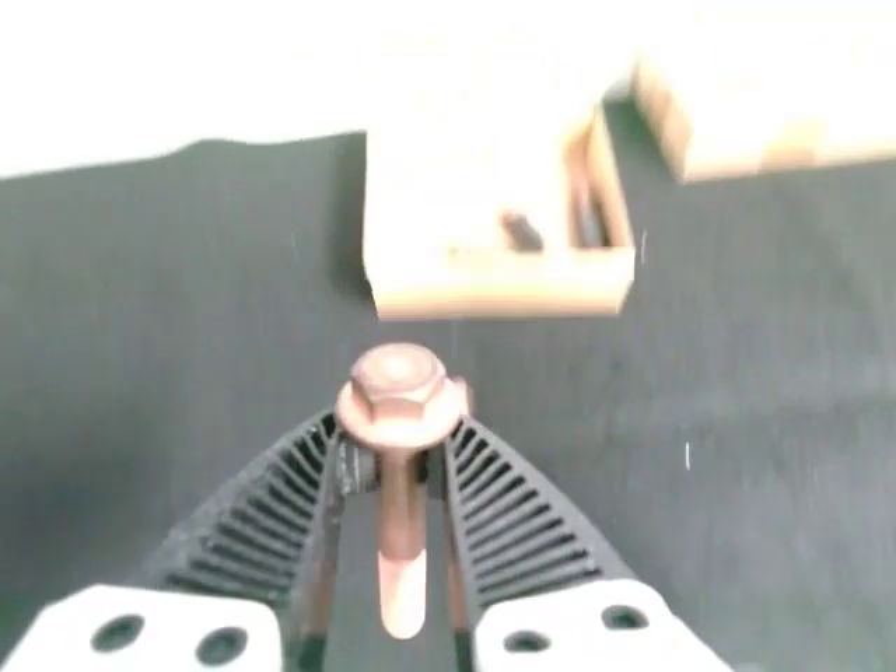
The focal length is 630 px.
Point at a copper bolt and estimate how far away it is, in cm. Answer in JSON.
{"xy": [399, 405], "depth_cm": 11.1}
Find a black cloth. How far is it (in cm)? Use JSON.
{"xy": [188, 311], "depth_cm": 40.7}
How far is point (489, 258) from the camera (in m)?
0.420
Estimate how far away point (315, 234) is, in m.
0.439
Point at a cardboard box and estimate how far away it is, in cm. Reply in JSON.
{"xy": [443, 175], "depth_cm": 46.5}
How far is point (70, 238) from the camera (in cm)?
44.2
